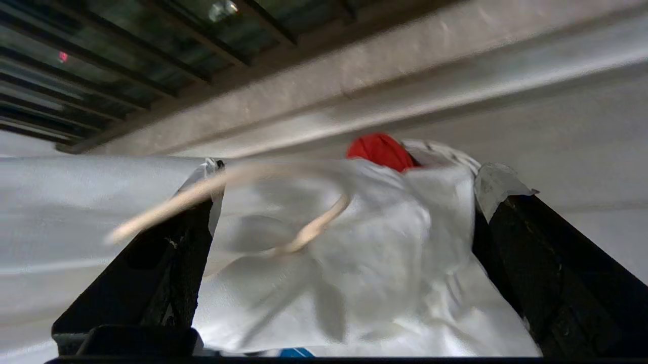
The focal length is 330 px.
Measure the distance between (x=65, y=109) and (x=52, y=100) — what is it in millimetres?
58

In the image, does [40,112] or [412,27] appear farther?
[40,112]

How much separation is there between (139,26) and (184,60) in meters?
0.122

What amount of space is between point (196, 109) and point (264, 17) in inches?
16.55

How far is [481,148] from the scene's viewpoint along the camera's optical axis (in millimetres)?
723

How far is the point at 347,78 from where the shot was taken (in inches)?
25.19

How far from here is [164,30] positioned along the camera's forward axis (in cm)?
68.4

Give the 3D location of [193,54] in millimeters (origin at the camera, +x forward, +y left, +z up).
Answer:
(753, 306, 293)

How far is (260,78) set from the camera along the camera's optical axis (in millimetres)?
774

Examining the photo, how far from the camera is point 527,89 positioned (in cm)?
63.7

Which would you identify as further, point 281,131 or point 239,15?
point 281,131

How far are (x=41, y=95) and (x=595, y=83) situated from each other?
4.519 ft

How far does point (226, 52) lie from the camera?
714 mm

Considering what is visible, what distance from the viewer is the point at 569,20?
426 millimetres

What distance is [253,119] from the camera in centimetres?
79.6

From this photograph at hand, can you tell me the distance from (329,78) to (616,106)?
52.9 centimetres

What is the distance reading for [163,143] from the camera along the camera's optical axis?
1006 mm

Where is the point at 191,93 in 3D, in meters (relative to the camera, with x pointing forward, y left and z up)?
(0.886, 0.365, 0.239)

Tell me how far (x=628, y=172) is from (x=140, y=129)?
126.6 centimetres

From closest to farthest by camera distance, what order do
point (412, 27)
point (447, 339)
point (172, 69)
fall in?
point (447, 339), point (412, 27), point (172, 69)

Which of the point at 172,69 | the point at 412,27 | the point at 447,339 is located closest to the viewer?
the point at 447,339

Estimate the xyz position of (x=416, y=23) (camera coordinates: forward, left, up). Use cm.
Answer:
(54.5, -15.0, 26.3)

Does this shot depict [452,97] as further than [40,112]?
No
